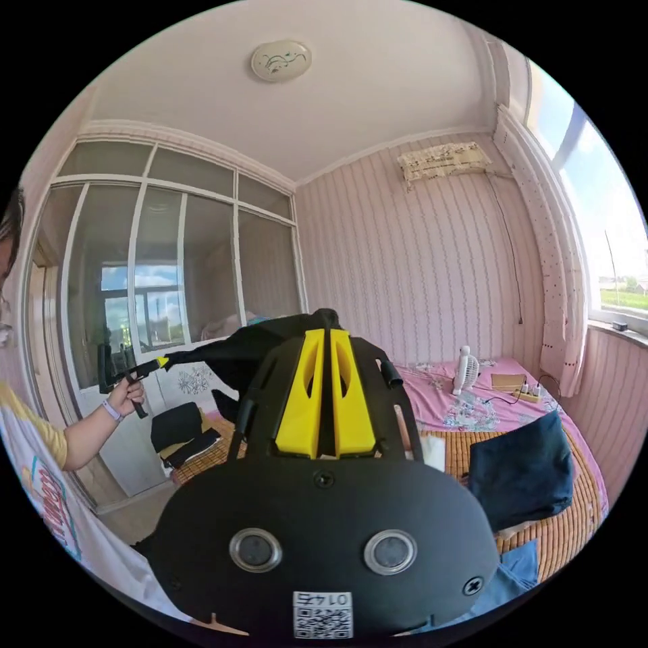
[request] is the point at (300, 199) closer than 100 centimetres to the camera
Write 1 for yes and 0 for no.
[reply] 0
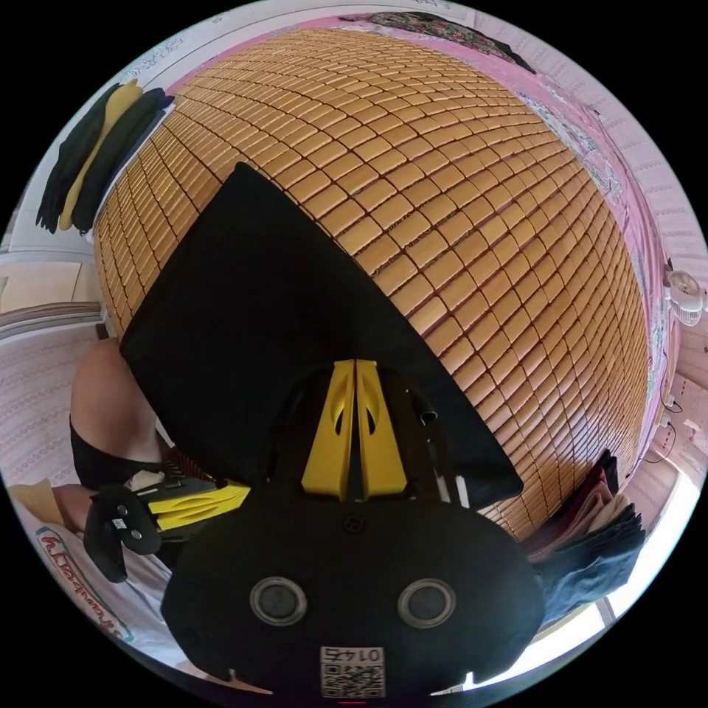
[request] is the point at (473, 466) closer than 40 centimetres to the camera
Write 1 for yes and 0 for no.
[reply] 1
